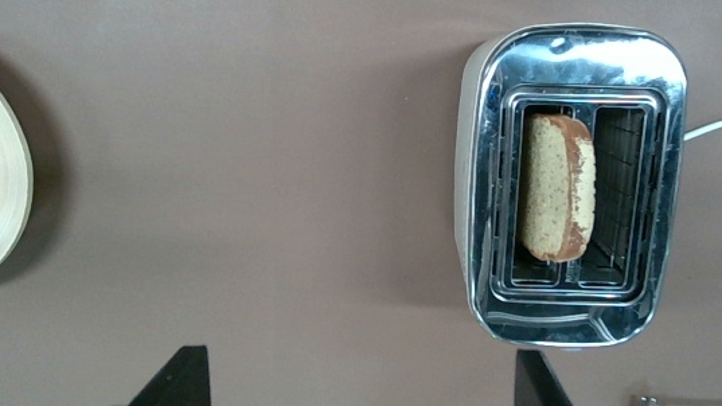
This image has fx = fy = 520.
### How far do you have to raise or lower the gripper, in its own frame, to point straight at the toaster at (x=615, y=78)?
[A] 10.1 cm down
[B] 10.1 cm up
[B] 10.1 cm up

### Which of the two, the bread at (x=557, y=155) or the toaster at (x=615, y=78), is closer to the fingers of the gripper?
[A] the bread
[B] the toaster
[A] the bread

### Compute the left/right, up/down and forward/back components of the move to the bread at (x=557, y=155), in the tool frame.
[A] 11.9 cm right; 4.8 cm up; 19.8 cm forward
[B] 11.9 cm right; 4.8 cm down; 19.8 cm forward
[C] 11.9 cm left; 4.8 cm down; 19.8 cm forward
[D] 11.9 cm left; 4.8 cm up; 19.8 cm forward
[A] 11.9 cm right; 4.8 cm up; 19.8 cm forward

